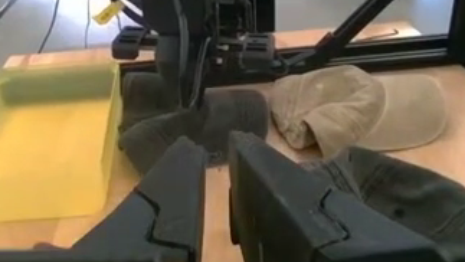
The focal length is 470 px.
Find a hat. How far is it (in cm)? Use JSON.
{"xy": [341, 108], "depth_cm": 54.2}
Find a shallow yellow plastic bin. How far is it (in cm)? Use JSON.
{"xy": [51, 133], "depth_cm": 63.8}
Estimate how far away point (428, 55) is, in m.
0.706
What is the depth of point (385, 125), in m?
0.549
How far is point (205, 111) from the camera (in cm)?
57.4
